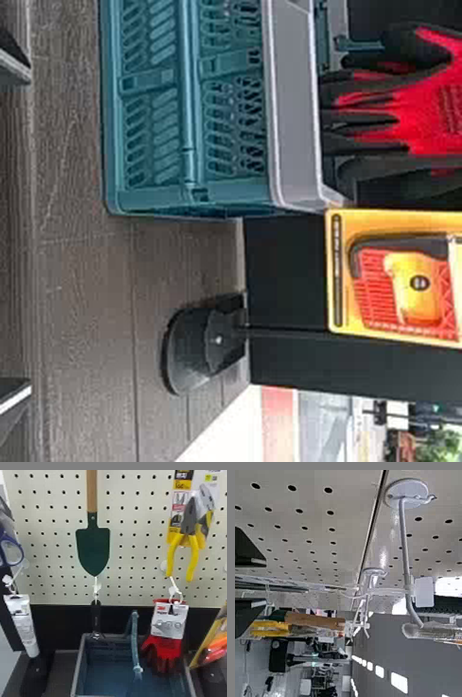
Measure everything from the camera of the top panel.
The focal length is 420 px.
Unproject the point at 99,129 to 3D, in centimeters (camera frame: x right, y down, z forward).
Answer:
(-8.8, -6.8, 27.9)

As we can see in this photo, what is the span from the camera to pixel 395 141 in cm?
29.5

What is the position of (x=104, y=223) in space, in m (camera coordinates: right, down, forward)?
(-0.085, -0.005, 0.281)

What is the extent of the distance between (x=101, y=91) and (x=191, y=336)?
0.22 meters

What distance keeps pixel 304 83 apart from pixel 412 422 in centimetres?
509.8

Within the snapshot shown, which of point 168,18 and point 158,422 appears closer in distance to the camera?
point 168,18

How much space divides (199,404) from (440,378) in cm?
24.7

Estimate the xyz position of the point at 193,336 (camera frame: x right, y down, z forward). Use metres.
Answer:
(-0.034, 0.095, 0.380)

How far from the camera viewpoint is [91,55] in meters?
0.28

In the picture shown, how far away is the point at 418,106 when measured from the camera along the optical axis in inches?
11.60

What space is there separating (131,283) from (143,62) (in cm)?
15.5

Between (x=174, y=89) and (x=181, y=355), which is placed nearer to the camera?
(x=174, y=89)

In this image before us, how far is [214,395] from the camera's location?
0.43 m

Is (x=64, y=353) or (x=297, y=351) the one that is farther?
(x=297, y=351)

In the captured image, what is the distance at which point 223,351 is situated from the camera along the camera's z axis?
0.44m

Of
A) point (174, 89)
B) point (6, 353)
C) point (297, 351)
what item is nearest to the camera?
point (6, 353)

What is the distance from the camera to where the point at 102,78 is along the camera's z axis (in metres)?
0.28

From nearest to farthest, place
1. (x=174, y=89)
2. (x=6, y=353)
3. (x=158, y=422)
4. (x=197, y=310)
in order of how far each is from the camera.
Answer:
(x=6, y=353) → (x=174, y=89) → (x=158, y=422) → (x=197, y=310)

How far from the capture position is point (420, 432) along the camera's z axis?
4.43 m

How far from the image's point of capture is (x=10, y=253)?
0.22 metres

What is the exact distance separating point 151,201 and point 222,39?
0.11 metres

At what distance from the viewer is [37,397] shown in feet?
0.73

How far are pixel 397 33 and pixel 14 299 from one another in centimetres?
30.4
